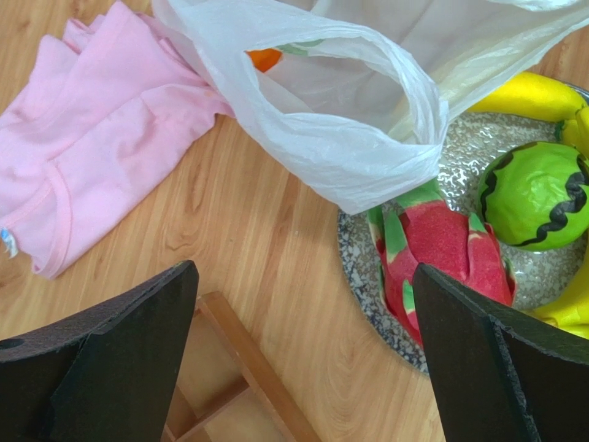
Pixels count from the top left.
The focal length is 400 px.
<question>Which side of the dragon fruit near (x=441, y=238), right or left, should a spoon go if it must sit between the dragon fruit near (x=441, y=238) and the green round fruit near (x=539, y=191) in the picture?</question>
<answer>right</answer>
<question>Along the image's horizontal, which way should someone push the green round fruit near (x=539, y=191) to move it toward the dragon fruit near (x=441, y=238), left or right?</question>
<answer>left</answer>
